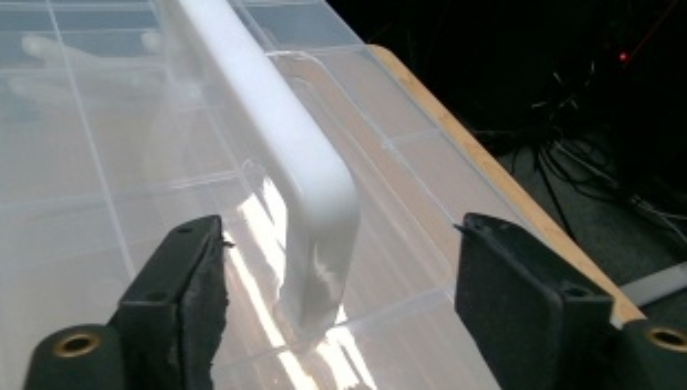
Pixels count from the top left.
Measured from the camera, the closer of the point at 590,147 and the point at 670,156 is the point at 670,156.
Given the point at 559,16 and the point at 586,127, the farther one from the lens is the point at 586,127.
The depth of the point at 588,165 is 1.82 m.
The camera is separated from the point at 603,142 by 1.91 m.
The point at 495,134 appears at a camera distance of 1.66 m.
